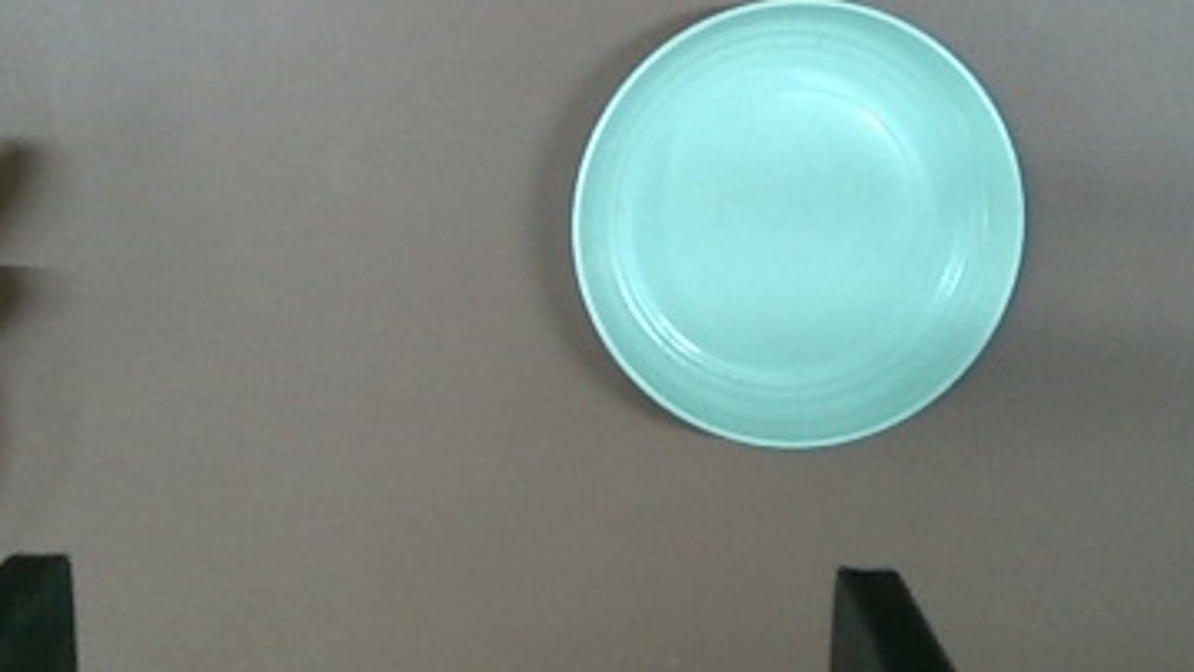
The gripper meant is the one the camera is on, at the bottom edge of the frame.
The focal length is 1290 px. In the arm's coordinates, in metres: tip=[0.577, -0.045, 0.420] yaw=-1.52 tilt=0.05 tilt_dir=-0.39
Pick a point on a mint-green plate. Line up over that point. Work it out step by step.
Mint-green plate: pixel (796, 221)
Going straight down, the gripper lands at: (497, 248)
Gap right in the image ≈ 0.137 m
Gap up in the image ≈ 0.010 m
Image right, in the arm's axes = (cos(yaw), sin(yaw)) = (cos(-1.52), sin(-1.52)) = (0.051, -0.999)
Image up, in the arm's axes = (-sin(yaw), cos(yaw)) = (0.999, 0.051)
Move = gap right × image right + gap up × image up = 0.137 × (0.051, -0.999) + 0.010 × (0.999, 0.051) = (0.017, -0.136) m
Target = tip + move = (0.577, -0.045) + (0.017, -0.136) = (0.594, -0.181) m
Distance to move = √(0.017² + (-0.136)²) = 0.137 m
Lined up before the move (within 0.02 m)? 0.137 ≥ 0.02, so no
